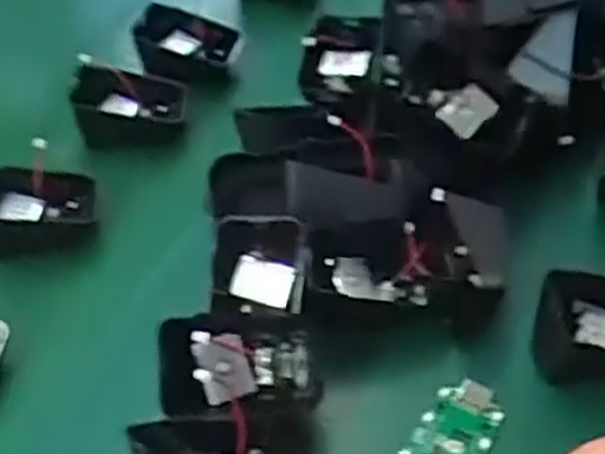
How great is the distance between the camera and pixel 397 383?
408 mm

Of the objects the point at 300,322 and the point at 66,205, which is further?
the point at 66,205

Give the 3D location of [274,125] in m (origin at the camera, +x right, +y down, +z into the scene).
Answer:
(-0.016, -0.056, 0.489)

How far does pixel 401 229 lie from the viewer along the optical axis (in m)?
0.44

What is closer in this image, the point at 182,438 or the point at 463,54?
the point at 182,438

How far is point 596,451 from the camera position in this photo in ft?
0.86

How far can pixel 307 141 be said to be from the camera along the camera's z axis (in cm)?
47.1

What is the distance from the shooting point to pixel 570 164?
0.50 metres

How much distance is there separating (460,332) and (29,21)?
730mm

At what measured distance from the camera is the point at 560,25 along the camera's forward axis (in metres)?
0.51

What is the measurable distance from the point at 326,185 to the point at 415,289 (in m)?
0.07

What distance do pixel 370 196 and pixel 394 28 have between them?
5.64 inches

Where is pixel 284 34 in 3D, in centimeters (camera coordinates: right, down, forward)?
(-1.5, -15.2, 70.8)

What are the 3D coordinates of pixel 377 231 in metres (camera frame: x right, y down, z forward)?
(0.037, 0.002, 0.439)

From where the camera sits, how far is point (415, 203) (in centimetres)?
43.8

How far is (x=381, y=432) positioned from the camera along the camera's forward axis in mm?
404

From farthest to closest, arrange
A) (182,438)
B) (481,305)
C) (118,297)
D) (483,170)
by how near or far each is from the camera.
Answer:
(118,297) → (483,170) → (481,305) → (182,438)

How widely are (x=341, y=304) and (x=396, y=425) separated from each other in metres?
0.06

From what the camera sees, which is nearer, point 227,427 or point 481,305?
point 227,427

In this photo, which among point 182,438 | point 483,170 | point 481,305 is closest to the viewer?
point 182,438

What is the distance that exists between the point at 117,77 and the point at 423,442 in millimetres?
297

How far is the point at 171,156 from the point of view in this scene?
55.5cm
